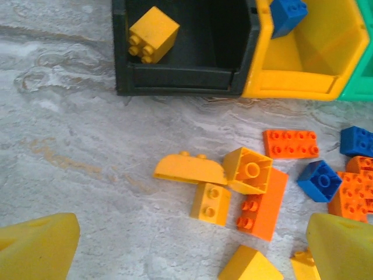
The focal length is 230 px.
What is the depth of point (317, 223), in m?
0.086
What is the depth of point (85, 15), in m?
0.240
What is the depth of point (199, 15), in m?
0.275
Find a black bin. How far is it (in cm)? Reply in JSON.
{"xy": [175, 82], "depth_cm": 20.7}
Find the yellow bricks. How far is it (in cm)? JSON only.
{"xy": [211, 203], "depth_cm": 19.4}
